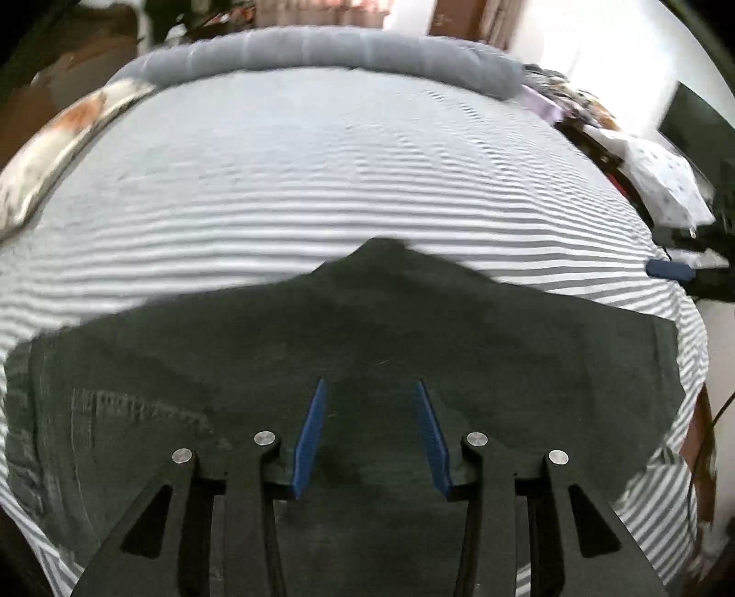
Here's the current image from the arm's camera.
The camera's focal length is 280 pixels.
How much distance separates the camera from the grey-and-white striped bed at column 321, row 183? 9.6 inches.
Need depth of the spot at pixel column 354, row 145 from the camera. 11.6 inches.
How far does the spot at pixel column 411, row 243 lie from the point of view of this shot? 8.5 inches.
